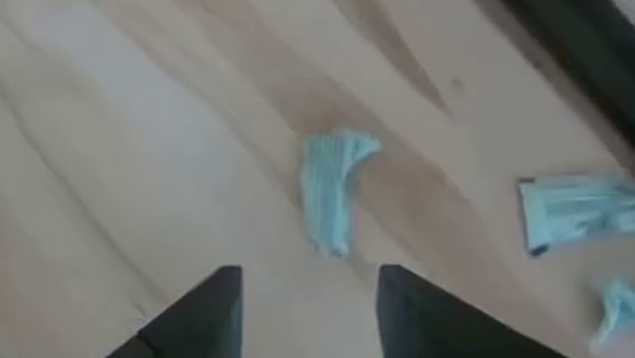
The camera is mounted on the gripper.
> Depth estimate for the dark frame rail located at x=568, y=4, please.
22.2 centimetres.
> In this picture, how far from the camera is the spot at x=452, y=68?
23.0 centimetres.
> depth of the spot at x=153, y=268
20.7 centimetres.
> What's the z-distance of the spot at x=277, y=57 from the camera?
21.9 centimetres.
> What is the Euclidean distance between the dark frame rail located at x=568, y=4 and the spot at x=452, y=68?
4.7 centimetres.
> The spot at x=286, y=95 — depth?
21.9 centimetres.
> Tell me if the spot at x=118, y=251 is nearer to the camera than 50 centimetres. Reply YES or NO.
YES.
